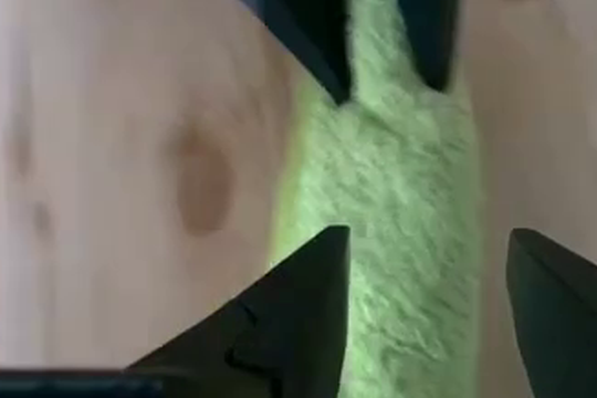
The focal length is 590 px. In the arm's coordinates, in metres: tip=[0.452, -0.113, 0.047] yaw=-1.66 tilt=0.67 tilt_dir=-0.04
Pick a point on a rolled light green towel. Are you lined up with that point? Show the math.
Rolled light green towel: at (378, 212)
Where the gripper would land if it went straight down: (437, 271)
Gap right in the picture ~ -0.013 m
Gap up in the picture ~ 0.013 m
Picture right, in the arm's axes = (cos(yaw), sin(yaw)) = (cos(-1.66), sin(-1.66)) = (-0.089, -0.996)
Picture up, in the arm's axes = (-sin(yaw), cos(yaw)) = (0.996, -0.089)
Move = gap right * picture right + gap up * picture up = -0.013 * (-0.089, -0.996) + 0.013 * (0.996, -0.089) = (0.014, 0.012) m
New position = tip + move = (0.452, -0.113) + (0.014, 0.012) = (0.466, -0.101) m
Length of the move = sqrt(0.014**2 + 0.012**2) = 0.018 m
Lined up (within 0.02 m)? 0.018 < 0.02, so yes
